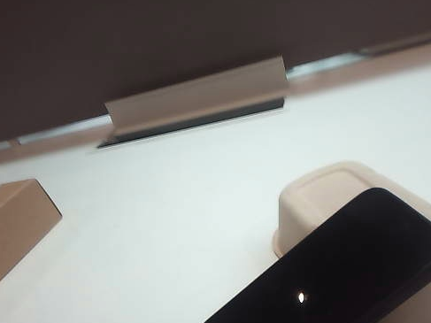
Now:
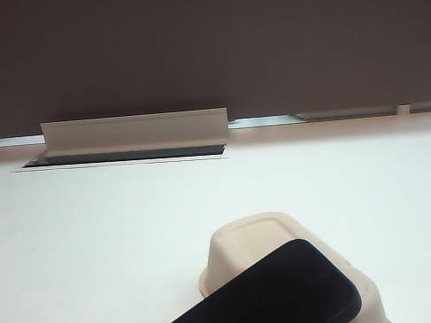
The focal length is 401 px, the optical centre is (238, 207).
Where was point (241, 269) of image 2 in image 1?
[314, 226]
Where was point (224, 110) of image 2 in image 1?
[280, 59]
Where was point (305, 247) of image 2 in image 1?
[383, 195]
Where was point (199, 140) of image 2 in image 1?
[258, 96]
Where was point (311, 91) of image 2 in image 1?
[374, 22]
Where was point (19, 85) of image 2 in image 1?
[79, 68]
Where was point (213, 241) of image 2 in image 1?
[282, 199]
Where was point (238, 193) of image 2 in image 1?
[304, 146]
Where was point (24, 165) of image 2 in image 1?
[97, 146]
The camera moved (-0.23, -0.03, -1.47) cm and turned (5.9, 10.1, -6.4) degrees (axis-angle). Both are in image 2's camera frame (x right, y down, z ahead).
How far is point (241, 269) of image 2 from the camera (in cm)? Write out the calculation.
Same point in image 1: (314, 226)
Lens distortion: small
With the camera's turn undone = (314, 226) rotated by (-5.9, -10.1, 6.4) degrees = (238, 271)
Shift in x = 238 - 241 = -3 px, too small to triangulate
Depth by eye: about 30.4 cm
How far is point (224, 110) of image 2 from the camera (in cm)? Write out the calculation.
Same point in image 1: (280, 59)
Lens distortion: small
With the camera's turn undone = (280, 59) rotated by (-5.9, -10.1, 6.4) degrees = (222, 107)
Shift in y = 107 - 110 = -3 px, too small to triangulate
Depth by eye: about 73.4 cm
